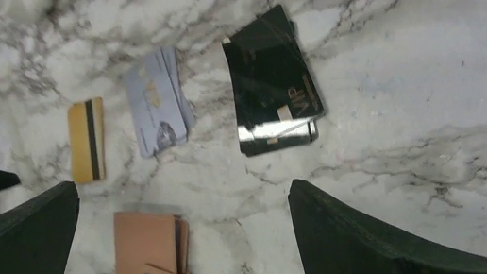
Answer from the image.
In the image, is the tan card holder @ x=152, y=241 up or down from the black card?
Down
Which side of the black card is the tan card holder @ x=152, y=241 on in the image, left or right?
Left
